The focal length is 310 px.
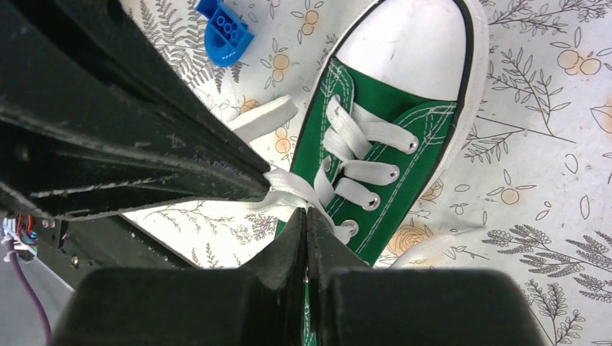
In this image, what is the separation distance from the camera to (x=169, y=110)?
9.5 centimetres

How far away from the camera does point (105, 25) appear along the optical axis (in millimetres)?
78

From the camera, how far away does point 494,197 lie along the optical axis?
0.183 metres

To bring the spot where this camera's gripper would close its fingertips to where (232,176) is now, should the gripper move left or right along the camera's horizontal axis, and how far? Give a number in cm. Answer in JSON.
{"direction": "left", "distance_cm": 2.8}

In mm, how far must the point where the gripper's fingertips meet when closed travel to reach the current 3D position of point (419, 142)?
67

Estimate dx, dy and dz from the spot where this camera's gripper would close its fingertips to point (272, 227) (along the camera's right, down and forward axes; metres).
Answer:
(-0.029, 0.023, 0.103)

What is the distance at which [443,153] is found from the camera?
6.50 inches

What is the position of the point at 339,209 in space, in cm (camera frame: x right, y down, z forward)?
(1.6, 1.7, 15.9)

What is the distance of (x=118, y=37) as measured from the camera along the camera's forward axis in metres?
0.081

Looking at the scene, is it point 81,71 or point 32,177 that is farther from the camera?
point 32,177

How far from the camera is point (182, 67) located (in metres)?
0.266

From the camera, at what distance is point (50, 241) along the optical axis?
1.258ft

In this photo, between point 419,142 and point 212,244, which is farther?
point 212,244

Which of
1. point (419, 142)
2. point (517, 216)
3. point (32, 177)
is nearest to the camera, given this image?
point (32, 177)

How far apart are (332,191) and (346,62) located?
2.80 inches

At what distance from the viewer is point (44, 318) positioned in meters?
0.417

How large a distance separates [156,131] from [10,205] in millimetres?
57

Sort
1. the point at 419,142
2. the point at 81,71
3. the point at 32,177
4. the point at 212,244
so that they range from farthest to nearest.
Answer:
the point at 212,244, the point at 419,142, the point at 32,177, the point at 81,71

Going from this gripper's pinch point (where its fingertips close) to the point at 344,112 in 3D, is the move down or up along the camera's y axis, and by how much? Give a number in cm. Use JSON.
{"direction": "up", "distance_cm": 5.1}

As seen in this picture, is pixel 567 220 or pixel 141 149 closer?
pixel 141 149

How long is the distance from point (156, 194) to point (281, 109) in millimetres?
79

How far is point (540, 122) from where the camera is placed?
169 mm

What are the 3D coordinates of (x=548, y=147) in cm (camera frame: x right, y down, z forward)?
(13.1, -1.6, 16.9)

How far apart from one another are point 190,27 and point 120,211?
0.194 m

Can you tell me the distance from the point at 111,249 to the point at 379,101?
335 mm

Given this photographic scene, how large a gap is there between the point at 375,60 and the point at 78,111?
0.132 m

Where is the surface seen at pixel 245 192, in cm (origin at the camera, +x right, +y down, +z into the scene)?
(-2.6, 0.6, 12.7)
